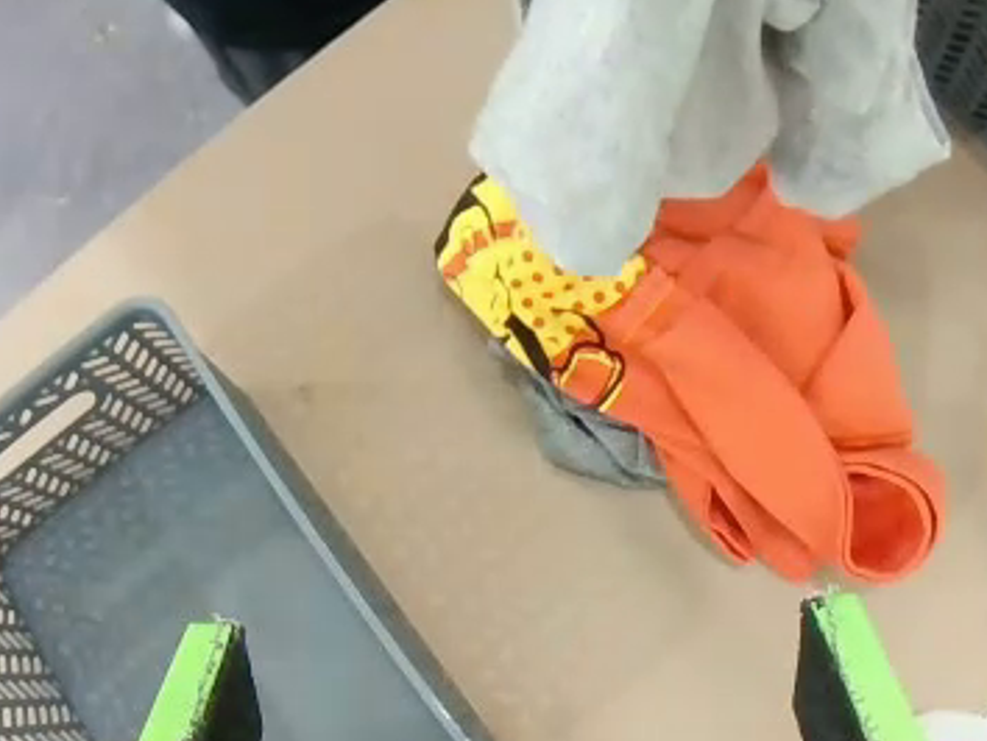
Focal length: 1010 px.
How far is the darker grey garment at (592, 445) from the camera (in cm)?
57.4
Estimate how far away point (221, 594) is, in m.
0.56
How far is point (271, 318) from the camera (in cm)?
61.6
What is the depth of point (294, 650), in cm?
55.0
